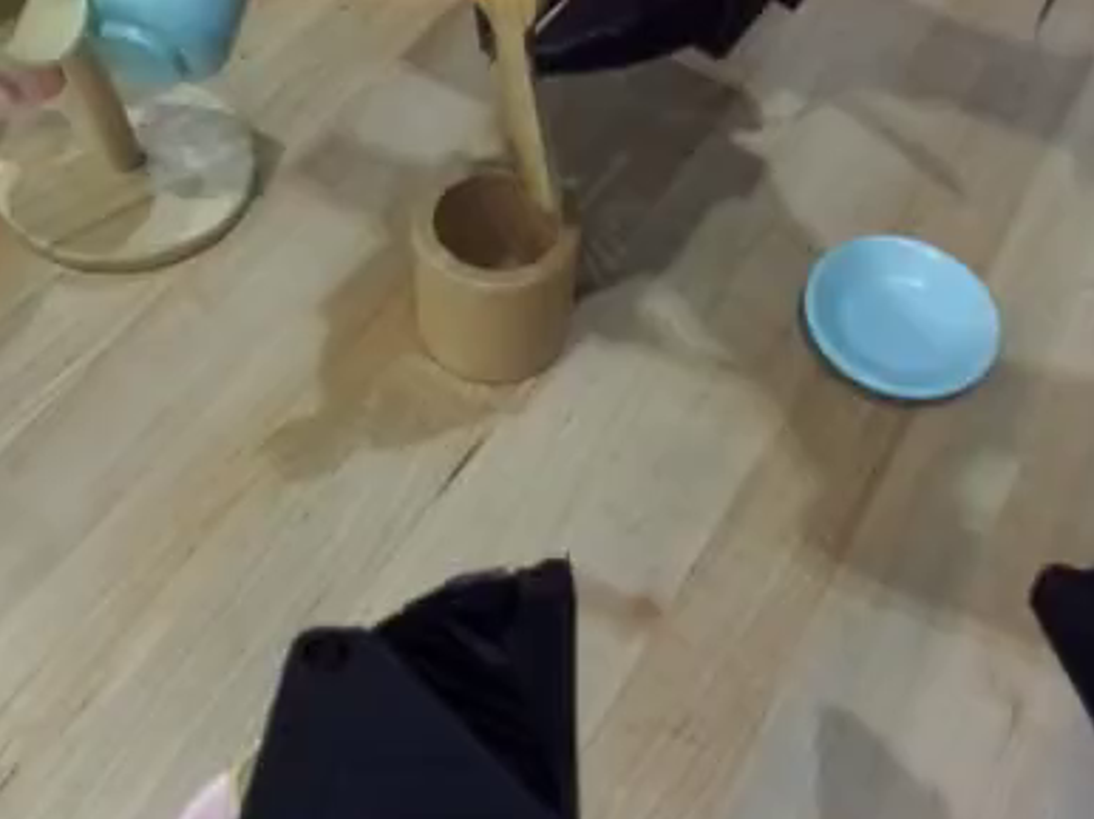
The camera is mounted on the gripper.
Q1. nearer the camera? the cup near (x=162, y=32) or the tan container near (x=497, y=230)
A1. The cup

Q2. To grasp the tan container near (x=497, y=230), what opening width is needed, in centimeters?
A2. 5.3 cm

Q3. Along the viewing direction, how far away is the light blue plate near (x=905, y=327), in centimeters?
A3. 41.8 cm

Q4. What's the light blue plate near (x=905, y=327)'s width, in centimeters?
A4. 8.0 cm

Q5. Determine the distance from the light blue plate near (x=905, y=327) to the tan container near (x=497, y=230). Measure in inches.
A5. 6.7 in

